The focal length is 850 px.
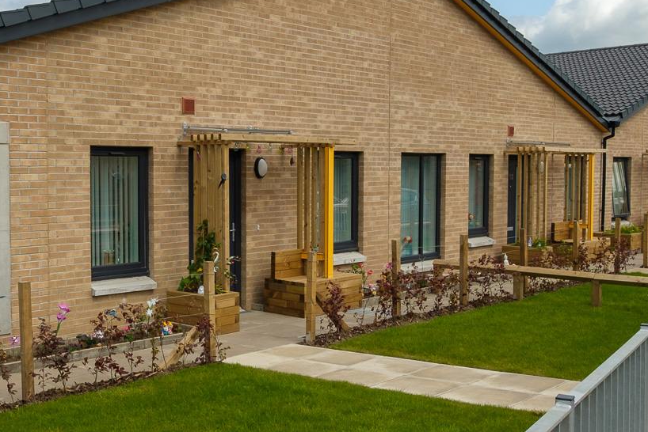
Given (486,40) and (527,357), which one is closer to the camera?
(527,357)

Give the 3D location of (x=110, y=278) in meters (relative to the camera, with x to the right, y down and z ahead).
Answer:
(-2.65, 0.78, 10.29)

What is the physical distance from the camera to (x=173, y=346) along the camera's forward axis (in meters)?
9.80

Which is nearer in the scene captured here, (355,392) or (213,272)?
(355,392)

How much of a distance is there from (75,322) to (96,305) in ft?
1.25

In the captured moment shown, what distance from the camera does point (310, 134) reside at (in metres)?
13.0

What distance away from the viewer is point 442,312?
12795mm

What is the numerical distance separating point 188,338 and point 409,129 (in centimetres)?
754

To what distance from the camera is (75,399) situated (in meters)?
7.49

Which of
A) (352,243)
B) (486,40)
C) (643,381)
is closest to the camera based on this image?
(643,381)

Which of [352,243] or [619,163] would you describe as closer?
[352,243]

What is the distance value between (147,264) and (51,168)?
201 cm

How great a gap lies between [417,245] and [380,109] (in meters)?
2.83

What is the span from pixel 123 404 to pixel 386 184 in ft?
26.7

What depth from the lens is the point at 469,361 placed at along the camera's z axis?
9565 mm

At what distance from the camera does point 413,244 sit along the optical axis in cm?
1575

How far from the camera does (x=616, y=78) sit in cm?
2740

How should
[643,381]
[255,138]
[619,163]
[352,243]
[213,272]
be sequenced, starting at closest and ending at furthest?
[643,381]
[213,272]
[255,138]
[352,243]
[619,163]

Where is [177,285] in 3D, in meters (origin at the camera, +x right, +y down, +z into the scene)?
(-1.91, 0.90, 10.89)

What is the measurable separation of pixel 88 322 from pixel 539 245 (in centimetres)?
1093

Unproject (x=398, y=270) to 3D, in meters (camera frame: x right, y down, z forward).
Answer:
(1.01, 0.77, 12.24)

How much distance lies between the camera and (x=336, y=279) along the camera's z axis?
1261cm

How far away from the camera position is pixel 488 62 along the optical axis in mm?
17415
